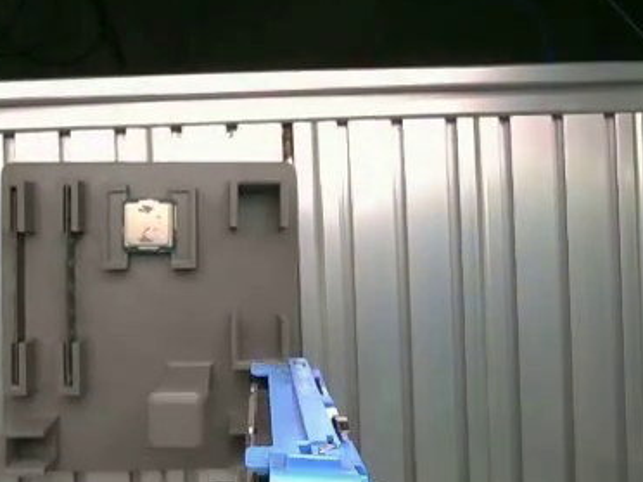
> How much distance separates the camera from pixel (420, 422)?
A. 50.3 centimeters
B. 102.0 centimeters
A
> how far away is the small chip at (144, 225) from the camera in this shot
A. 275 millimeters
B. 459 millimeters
B
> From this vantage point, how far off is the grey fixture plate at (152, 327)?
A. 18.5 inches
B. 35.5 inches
A
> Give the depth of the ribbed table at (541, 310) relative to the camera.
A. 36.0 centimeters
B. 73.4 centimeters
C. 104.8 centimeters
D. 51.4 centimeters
D
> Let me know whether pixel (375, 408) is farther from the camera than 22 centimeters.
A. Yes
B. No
A
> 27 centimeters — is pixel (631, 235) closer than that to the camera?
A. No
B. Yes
A
